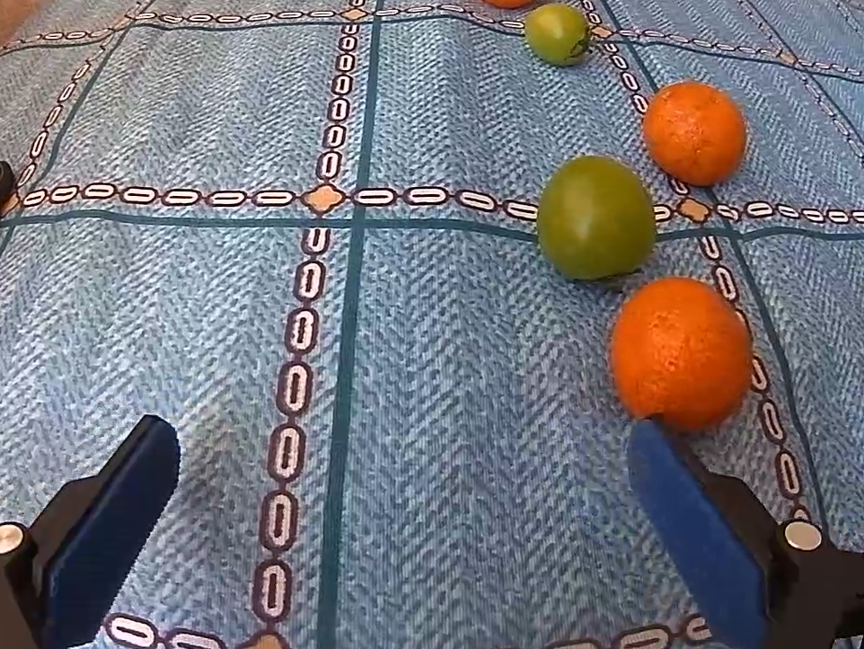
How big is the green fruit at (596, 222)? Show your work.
Real size ~ 3.5 cm
Edge pixels: (596, 156), (596, 279)
Apparent size = 279 - 156 = 123 px
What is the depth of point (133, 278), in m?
0.15
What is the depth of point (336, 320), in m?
0.14
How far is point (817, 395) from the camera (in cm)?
13.0
